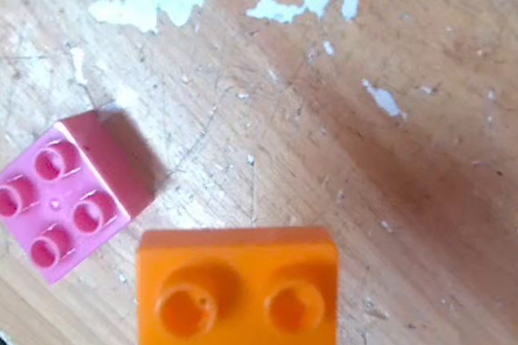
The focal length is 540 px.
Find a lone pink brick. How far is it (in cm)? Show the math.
Location: (64, 193)
Edge pixels: (14, 236), (122, 150)
Span in the image = sqrt((122 - 14)^2 + (236 - 150)^2) = 138 px
True span: about 3.6 cm
Distance = focal length * true span / span in the image = 540 * 3.6 / 138 = 14.1 cm
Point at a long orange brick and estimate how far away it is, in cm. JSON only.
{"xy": [236, 331], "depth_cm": 8.3}
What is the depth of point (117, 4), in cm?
15.3
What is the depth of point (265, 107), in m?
0.151
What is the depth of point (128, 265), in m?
0.165
